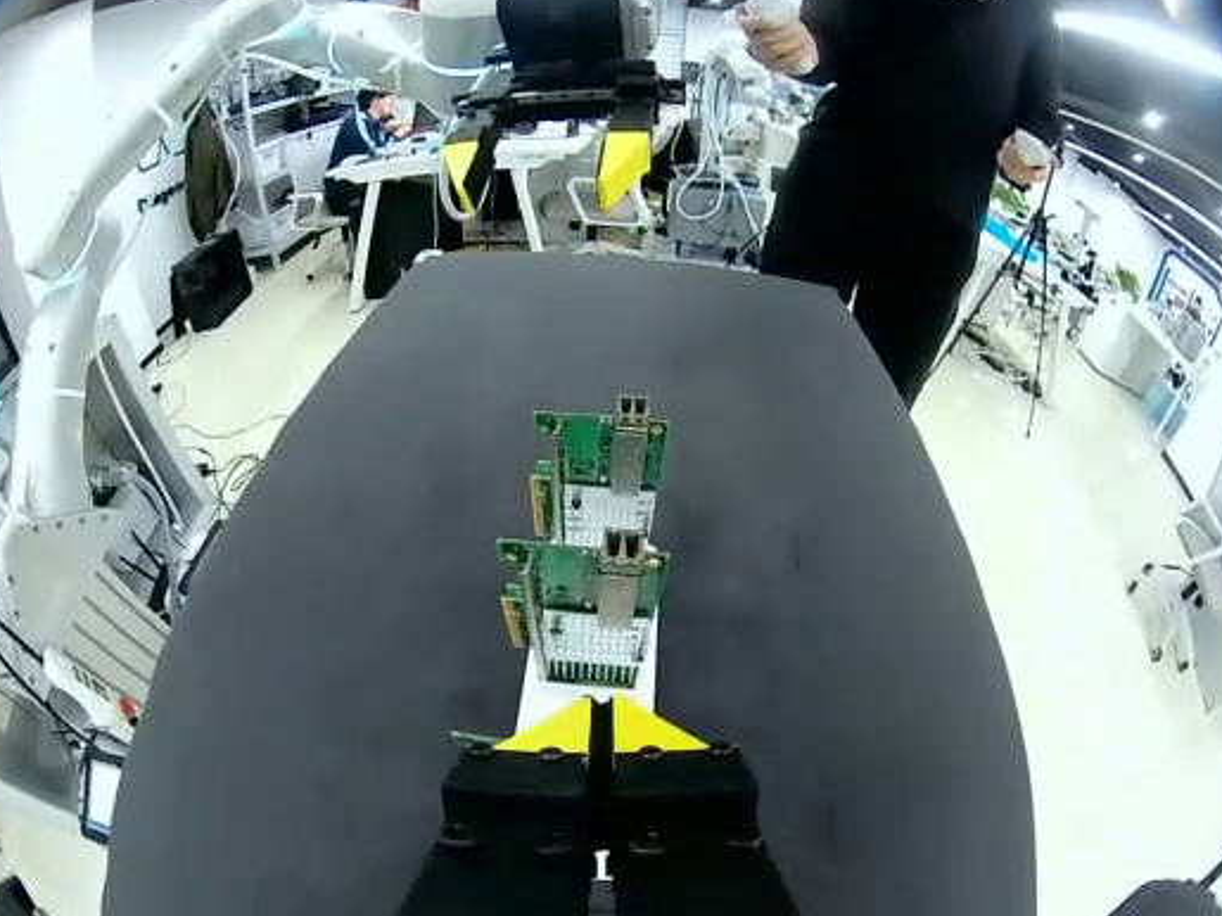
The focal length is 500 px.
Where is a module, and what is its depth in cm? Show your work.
Location: (596, 487)
Edges: (535, 472), (663, 472)
Size in the image = 663 - 535 = 128 px
Physical size ≈ 6.7 cm
Distance from the camera = focal length × physical size / size in the image = 500 × 6.7 / 128 = 26.2 cm
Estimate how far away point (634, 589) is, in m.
0.190
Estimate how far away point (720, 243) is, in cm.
225.2
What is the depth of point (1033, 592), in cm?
128.8
